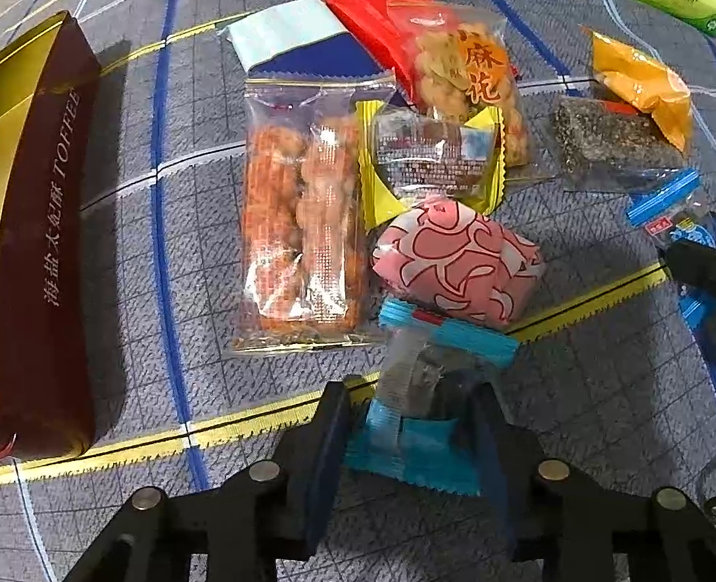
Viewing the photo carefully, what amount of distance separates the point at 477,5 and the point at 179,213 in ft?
0.688

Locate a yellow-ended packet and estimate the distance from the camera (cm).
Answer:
(430, 159), 12.0 cm

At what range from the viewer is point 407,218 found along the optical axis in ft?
0.412

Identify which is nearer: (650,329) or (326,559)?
(326,559)

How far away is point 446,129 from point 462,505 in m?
0.121

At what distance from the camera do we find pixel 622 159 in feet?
0.425

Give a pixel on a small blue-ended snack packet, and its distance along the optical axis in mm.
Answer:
[430, 362], 111 mm

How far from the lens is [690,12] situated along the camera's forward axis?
198 mm

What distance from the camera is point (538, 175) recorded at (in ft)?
0.497

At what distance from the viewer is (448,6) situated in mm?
156

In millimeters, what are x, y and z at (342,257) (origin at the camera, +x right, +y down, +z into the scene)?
(-5, -10, 120)

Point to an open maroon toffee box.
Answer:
(43, 237)

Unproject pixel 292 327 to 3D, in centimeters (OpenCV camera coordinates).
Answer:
(-2.0, 1.1, 12.1)

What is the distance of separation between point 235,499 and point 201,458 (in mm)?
63

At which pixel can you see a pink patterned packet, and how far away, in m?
(457, 264), 0.116 m

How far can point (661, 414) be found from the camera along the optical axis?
12.0cm

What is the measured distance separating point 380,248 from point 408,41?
100mm

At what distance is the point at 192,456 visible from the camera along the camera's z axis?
122mm

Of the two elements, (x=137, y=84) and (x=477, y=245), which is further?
(x=137, y=84)

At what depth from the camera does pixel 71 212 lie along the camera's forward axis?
0.483 feet

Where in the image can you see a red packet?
[379, 15]

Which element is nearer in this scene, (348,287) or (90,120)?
(348,287)
